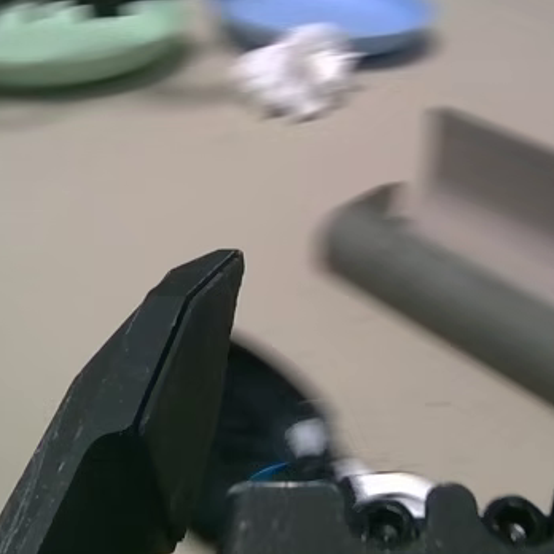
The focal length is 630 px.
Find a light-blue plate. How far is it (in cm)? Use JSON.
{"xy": [378, 13], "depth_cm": 57.5}
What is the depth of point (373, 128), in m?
0.394
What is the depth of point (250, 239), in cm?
28.3
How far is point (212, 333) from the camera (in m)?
0.105
